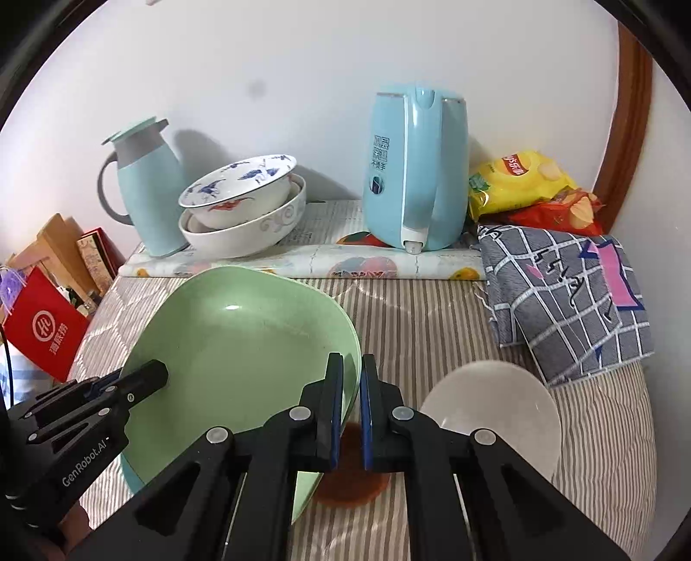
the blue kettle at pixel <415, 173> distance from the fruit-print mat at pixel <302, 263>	15.8 cm
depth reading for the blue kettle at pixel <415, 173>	19.9 cm
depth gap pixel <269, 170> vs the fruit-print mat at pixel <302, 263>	6.8 cm
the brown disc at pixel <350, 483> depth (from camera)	15.4 cm
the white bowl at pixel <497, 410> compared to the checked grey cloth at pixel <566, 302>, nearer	the white bowl
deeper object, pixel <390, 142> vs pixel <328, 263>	pixel <328, 263>
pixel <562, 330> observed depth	17.5 cm
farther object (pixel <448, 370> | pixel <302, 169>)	pixel <302, 169>
